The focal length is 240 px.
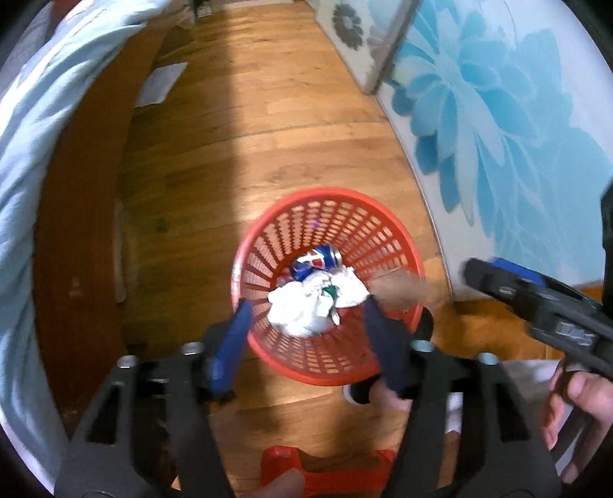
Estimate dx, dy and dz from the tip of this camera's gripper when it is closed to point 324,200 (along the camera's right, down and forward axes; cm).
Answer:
(2.7, -10.0, 20.9)

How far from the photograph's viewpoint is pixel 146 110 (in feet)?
1.98

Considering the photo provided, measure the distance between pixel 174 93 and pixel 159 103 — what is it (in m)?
0.07

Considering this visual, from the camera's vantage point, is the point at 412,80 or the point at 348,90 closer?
the point at 412,80

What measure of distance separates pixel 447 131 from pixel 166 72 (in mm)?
1044

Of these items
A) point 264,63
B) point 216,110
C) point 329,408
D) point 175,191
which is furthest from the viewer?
point 264,63

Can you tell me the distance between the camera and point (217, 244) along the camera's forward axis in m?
0.54

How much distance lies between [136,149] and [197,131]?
227 millimetres

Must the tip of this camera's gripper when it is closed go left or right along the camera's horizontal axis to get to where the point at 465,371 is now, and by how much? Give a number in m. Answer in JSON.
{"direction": "right", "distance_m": 0.059}

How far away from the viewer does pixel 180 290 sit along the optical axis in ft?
1.65

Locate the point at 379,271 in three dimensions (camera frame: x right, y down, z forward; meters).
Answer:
(0.134, 0.046, 0.416)

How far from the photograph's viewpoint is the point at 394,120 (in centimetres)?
64.2

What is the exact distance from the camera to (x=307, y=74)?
692 mm

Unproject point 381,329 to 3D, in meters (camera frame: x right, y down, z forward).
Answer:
(0.034, 0.038, 0.098)

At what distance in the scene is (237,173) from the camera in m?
0.58

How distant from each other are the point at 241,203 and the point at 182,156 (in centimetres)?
24.7

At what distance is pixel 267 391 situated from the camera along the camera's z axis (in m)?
0.47

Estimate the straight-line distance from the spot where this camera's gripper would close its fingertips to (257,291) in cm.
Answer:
26.3

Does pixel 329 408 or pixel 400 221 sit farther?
pixel 329 408

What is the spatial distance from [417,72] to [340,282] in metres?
0.58

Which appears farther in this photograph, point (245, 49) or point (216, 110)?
point (245, 49)

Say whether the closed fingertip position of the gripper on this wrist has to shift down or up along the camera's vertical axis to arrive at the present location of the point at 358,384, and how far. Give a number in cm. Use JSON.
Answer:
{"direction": "down", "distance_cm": 26.7}

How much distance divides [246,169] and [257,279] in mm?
335

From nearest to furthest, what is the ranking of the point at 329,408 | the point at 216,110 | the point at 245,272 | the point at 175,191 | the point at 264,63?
the point at 245,272, the point at 329,408, the point at 175,191, the point at 216,110, the point at 264,63

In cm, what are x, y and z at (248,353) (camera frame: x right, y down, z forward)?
(-13.1, 24.6, 48.7)

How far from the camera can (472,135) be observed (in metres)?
0.37

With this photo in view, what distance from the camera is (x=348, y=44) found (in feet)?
2.11
